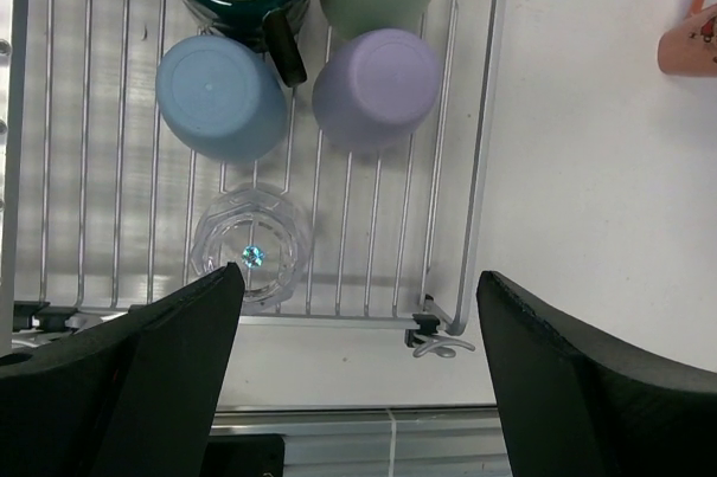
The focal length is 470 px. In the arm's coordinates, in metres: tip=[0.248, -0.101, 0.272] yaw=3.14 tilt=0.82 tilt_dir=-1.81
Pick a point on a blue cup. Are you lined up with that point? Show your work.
Blue cup: at (222, 102)
Spot straight below the gripper: (297, 215)
Offset right in the image ~ -0.049 m
Offset up in the image ~ 0.071 m
Image right, in the arm's axes = (cos(yaw), sin(yaw)) = (cos(3.14), sin(3.14)) = (-1.000, 0.002)
Image up, in the arm's axes = (-sin(yaw), cos(yaw)) = (-0.002, -1.000)
Move = offset right * image right + offset up * image up = -0.049 * (-1.000, 0.002) + 0.071 * (-0.002, -1.000) = (0.049, -0.071) m
Goal = tip + move = (0.248, -0.101) + (0.049, -0.071) = (0.297, -0.172) m
Distance to move = sqrt(0.049**2 + (-0.071)**2) = 0.086 m
Lined up (within 0.02 m)? 0.086 >= 0.02, so no
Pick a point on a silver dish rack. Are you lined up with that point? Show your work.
Silver dish rack: at (103, 195)
Spot straight below the gripper: (297, 215)
Offset right in the image ~ -0.154 m
Offset up in the image ~ 0.017 m
Image right, in the arm's axes = (cos(yaw), sin(yaw)) = (cos(3.14), sin(3.14)) = (-1.000, 0.002)
Image up, in the arm's axes = (-sin(yaw), cos(yaw)) = (-0.002, -1.000)
Move = offset right * image right + offset up * image up = -0.154 * (-1.000, 0.002) + 0.017 * (-0.002, -1.000) = (0.154, -0.017) m
Goal = tip + move = (0.248, -0.101) + (0.154, -0.017) = (0.402, -0.118) m
Distance to move = sqrt(0.154**2 + (-0.017)**2) = 0.155 m
Lined up (within 0.02 m)? 0.155 >= 0.02, so no
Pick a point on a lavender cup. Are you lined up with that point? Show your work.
Lavender cup: at (377, 89)
Spot straight below the gripper: (297, 215)
Offset right in the image ~ 0.031 m
Offset up in the image ~ 0.081 m
Image right, in the arm's axes = (cos(yaw), sin(yaw)) = (cos(3.14), sin(3.14)) = (-1.000, 0.002)
Image up, in the arm's axes = (-sin(yaw), cos(yaw)) = (-0.002, -1.000)
Move = offset right * image right + offset up * image up = 0.031 * (-1.000, 0.002) + 0.081 * (-0.002, -1.000) = (-0.031, -0.081) m
Goal = tip + move = (0.248, -0.101) + (-0.031, -0.081) = (0.217, -0.182) m
Distance to move = sqrt((-0.031)**2 + (-0.081)**2) = 0.087 m
Lined up (within 0.02 m)? 0.087 >= 0.02, so no
